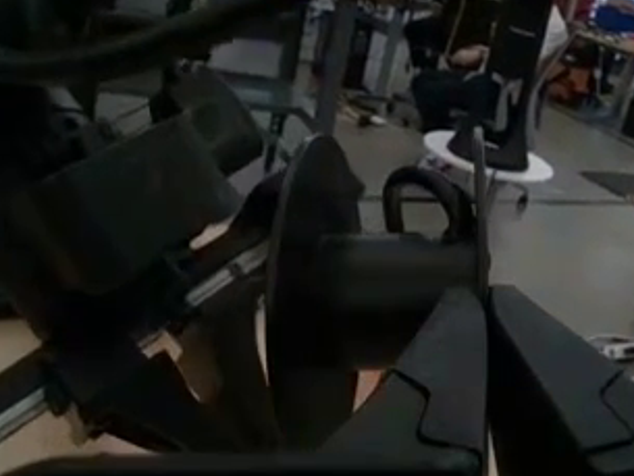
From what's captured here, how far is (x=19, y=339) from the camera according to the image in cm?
61.7

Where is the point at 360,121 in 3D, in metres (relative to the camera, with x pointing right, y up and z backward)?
(0.267, 0.691, -3.987)

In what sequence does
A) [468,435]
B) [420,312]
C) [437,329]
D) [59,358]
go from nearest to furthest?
[468,435] < [437,329] < [420,312] < [59,358]

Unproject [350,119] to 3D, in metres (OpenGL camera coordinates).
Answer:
(0.207, 0.706, -4.010)

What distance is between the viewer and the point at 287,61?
3203 mm

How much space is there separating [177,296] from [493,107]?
1834mm

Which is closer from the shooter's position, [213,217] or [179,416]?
[213,217]

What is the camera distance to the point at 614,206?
385.6 centimetres

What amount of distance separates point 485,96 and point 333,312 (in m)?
1.930

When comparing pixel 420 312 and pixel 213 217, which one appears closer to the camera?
pixel 420 312

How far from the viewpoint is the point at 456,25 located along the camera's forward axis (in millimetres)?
3543

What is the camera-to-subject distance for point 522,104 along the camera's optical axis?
186.2cm

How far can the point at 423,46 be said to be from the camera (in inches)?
152.46

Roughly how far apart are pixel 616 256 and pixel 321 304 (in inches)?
132.52

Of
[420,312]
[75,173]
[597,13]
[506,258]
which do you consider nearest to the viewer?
[420,312]

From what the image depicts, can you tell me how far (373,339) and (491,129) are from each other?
1.921 m

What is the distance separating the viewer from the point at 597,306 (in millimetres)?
2641

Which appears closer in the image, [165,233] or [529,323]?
[529,323]

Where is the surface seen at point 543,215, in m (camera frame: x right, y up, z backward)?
(1.213, 0.120, -3.484)

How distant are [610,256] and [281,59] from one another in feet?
6.071

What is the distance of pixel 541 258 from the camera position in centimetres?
297.4

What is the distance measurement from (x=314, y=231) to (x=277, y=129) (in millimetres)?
3165

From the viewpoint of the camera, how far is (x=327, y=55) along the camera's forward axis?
292.6cm
